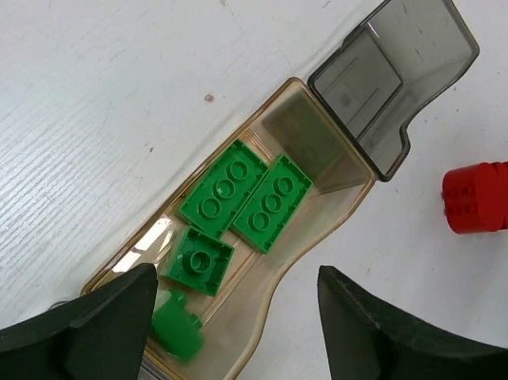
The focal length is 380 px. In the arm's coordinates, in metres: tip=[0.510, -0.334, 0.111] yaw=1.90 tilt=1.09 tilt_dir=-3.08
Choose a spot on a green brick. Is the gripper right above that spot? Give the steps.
Green brick: at (197, 261)
Spot straight below the gripper: (180, 276)
Offset right in the picture ≈ 0.011 m
Offset up in the picture ≈ 0.009 m
Picture right, in the arm's axes = (cos(yaw), sin(yaw)) = (cos(1.90), sin(1.90)) = (-0.323, 0.946)
Picture up, in the arm's axes = (-sin(yaw), cos(yaw)) = (-0.946, -0.323)
Move = offset right · picture right + offset up · picture up = 0.011 · (-0.323, 0.946) + 0.009 · (-0.946, -0.323) = (-0.012, 0.007) m
New position = tip + move = (0.510, -0.334) + (-0.012, 0.007) = (0.498, -0.327) m
Distance to move = √((-0.012)² + 0.007²) = 0.014 m
Lined up (within 0.02 m)? 0.014 < 0.02, so yes
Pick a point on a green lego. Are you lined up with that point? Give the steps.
Green lego: at (271, 204)
Spot straight below the gripper: (180, 276)
Offset right in the picture ≈ 0.064 m
Offset up in the picture ≈ 0.050 m
Picture right, in the arm's axes = (cos(yaw), sin(yaw)) = (cos(1.90), sin(1.90)) = (-0.323, 0.946)
Picture up, in the arm's axes = (-sin(yaw), cos(yaw)) = (-0.946, -0.323)
Move = offset right · picture right + offset up · picture up = 0.064 · (-0.323, 0.946) + 0.050 · (-0.946, -0.323) = (-0.068, 0.044) m
New position = tip + move = (0.510, -0.334) + (-0.068, 0.044) = (0.442, -0.290) m
Distance to move = √((-0.068)² + 0.044²) = 0.081 m
Lined up (within 0.02 m)? 0.081 ≥ 0.02, so no
